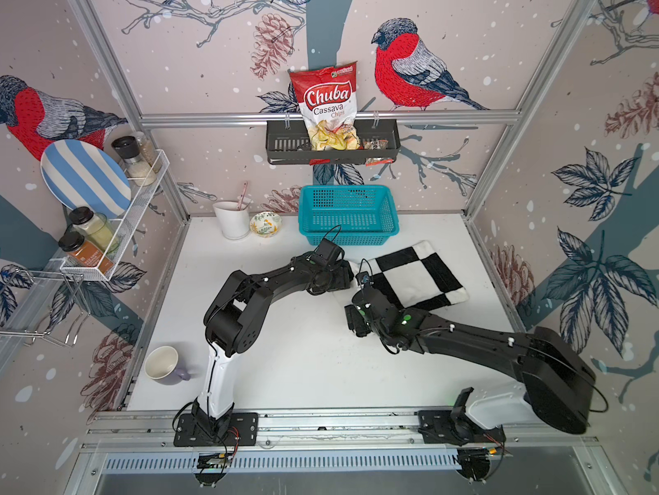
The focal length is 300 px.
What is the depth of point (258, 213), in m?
1.17
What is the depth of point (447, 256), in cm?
109.3
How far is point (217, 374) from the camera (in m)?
0.59
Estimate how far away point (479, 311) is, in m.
0.96
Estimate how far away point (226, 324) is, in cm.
53.6
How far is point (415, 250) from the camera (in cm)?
109.5
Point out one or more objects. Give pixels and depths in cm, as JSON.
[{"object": "white mug with straw", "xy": [232, 215], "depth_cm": 106.2}, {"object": "purple white cup", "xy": [164, 359], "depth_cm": 77.8}, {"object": "small floral ceramic bowl", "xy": [266, 225], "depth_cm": 119.3}]
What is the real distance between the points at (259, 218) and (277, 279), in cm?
59.9
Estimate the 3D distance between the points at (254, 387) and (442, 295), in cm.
64.4
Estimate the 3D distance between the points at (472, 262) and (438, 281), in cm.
17.5
